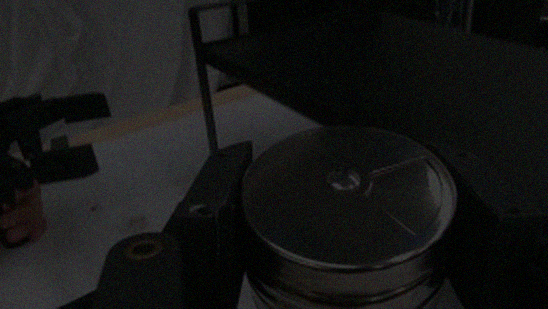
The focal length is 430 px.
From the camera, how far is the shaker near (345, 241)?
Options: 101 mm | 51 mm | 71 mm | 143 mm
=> 71 mm
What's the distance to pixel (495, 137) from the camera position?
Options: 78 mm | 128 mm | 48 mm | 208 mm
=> 208 mm
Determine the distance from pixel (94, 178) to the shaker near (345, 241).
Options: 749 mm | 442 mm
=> 442 mm
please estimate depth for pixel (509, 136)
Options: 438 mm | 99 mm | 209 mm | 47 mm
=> 209 mm
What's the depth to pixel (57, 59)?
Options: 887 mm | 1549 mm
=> 1549 mm
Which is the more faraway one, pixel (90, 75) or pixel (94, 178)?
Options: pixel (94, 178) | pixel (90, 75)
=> pixel (90, 75)
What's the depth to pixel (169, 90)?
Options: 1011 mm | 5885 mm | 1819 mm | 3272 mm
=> 1819 mm
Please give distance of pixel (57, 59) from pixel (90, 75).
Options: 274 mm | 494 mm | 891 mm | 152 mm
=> 152 mm
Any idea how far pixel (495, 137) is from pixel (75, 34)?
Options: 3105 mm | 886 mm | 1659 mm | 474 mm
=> 1659 mm
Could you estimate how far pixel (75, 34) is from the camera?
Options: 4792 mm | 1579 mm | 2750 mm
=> 1579 mm
